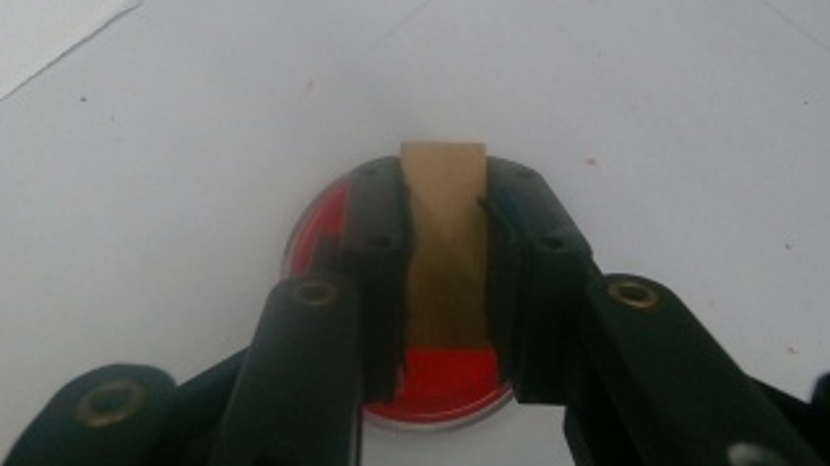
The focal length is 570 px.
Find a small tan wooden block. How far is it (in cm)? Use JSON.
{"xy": [443, 167], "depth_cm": 9.8}
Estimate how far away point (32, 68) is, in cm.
18.7
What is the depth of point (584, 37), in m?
0.214
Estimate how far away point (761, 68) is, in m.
0.219
